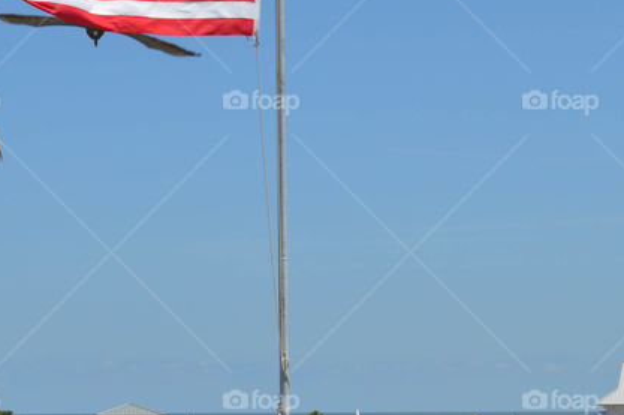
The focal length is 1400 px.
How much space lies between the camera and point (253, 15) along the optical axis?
13.5 meters

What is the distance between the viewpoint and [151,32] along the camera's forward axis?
44.5ft

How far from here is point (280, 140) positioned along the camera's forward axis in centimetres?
1262

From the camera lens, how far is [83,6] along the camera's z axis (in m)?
13.7

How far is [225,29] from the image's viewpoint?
13.5 metres

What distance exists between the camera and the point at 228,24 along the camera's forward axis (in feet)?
44.3

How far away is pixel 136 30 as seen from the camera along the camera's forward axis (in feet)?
44.4
